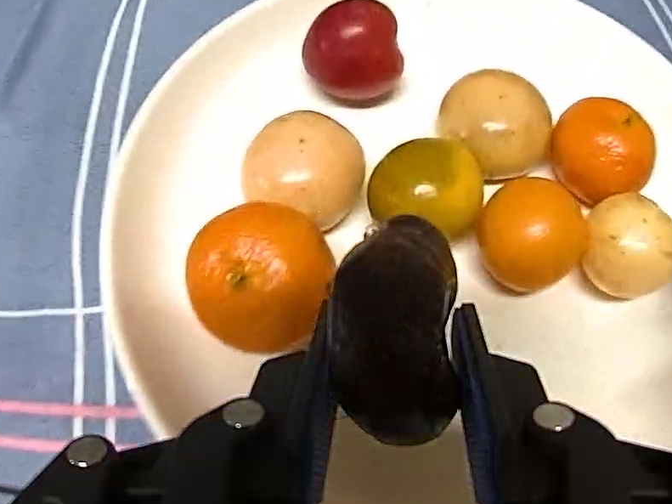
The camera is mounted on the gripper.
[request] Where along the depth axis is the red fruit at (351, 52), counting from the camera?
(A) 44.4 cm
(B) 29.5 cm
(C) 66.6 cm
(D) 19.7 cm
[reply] D
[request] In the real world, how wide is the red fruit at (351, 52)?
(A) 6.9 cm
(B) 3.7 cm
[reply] B
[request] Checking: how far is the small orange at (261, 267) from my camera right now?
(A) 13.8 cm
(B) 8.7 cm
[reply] A
